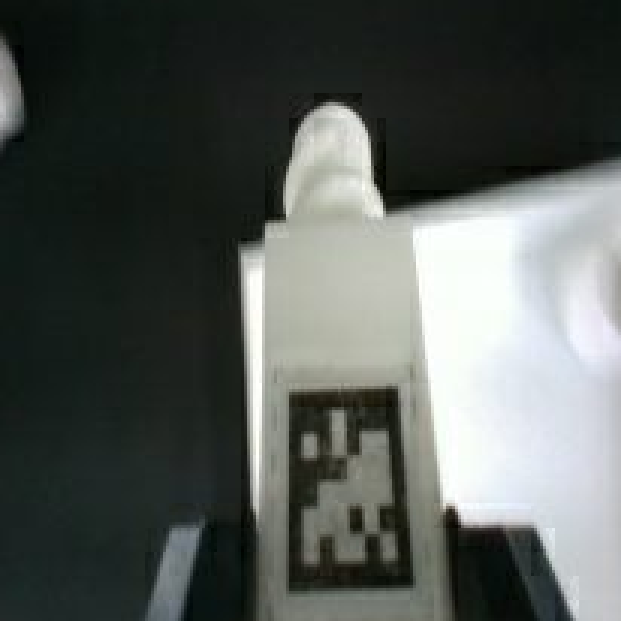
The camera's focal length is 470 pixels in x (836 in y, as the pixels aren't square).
the surface at (107, 230) camera distance:
8 inches.
distance from camera to the surface at (498, 492):
8 inches.
camera depth of the surface at (85, 179):
8 inches.
depth to the surface at (70, 287):
8 inches.
